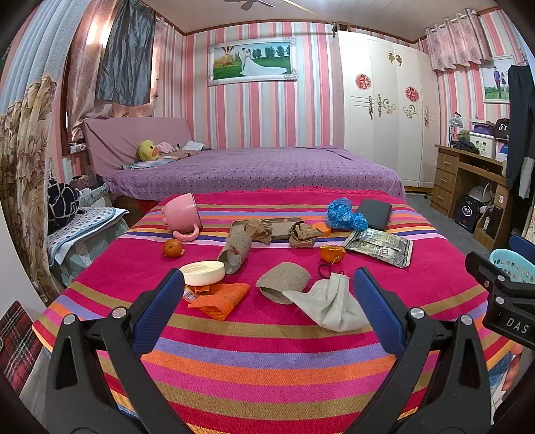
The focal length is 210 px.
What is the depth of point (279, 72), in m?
2.501
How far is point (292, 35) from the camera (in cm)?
223.6
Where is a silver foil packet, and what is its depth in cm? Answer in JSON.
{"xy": [380, 247], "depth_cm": 31.3}
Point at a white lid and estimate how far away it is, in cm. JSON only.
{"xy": [202, 272], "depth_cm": 23.2}
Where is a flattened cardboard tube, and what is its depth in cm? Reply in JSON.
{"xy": [284, 280], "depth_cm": 23.2}
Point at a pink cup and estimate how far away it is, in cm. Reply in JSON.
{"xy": [182, 214], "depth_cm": 37.3}
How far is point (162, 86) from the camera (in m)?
2.145
